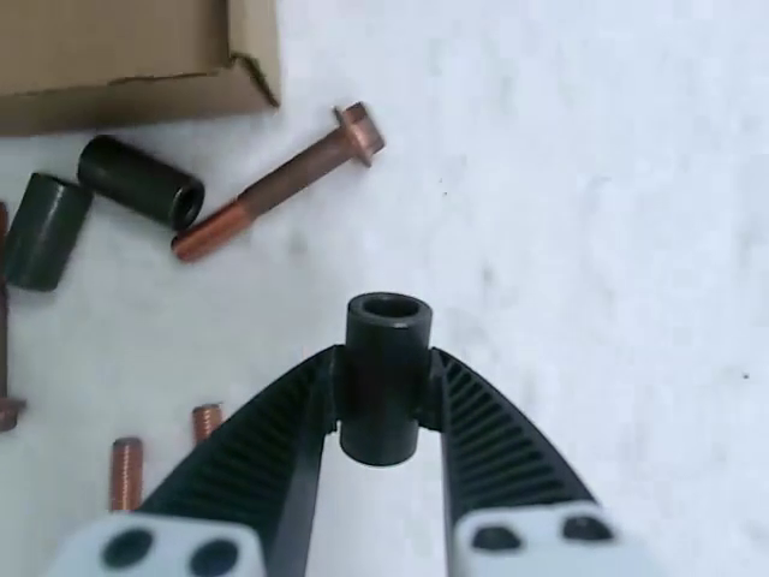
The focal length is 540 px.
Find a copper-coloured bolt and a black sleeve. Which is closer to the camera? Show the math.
Copper-coloured bolt: pixel (281, 182), depth ~ 16.8 cm
Black sleeve: pixel (385, 372), depth ~ 12.1 cm
Depths: 12.1 < 16.8
Closer to the camera: black sleeve
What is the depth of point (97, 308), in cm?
18.1
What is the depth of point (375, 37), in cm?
17.4
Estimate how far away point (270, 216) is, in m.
0.18
